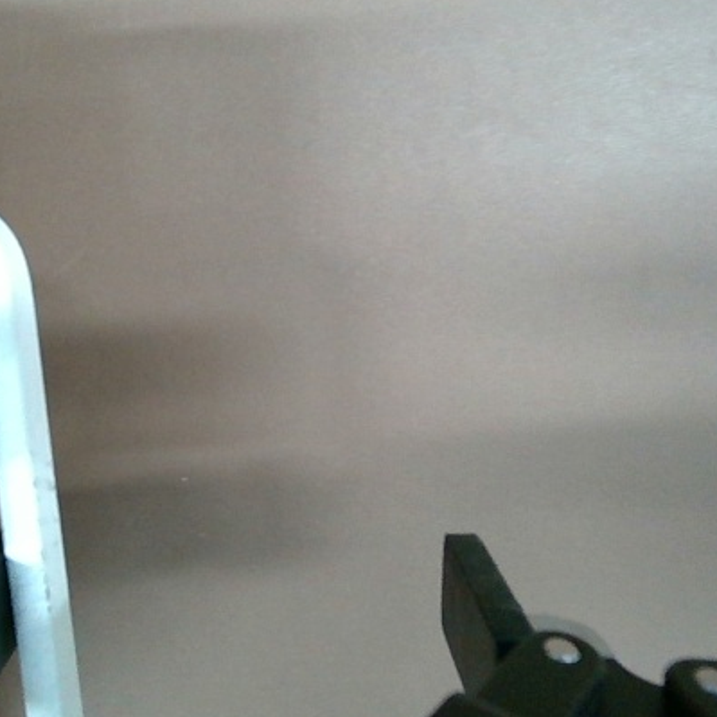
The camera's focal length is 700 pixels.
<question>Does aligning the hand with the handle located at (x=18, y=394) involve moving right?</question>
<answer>no</answer>
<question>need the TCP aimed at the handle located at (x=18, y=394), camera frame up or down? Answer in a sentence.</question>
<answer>I'd say up.</answer>
